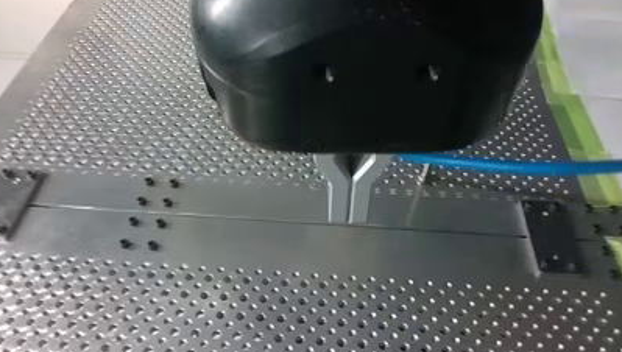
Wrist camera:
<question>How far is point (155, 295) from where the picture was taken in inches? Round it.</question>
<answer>It's roughly 19 in from the lens.</answer>
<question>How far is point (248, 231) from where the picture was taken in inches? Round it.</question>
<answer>It's roughly 21 in from the lens.</answer>
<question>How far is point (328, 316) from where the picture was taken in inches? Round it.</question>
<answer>It's roughly 18 in from the lens.</answer>
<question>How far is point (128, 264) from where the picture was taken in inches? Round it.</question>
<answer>It's roughly 20 in from the lens.</answer>
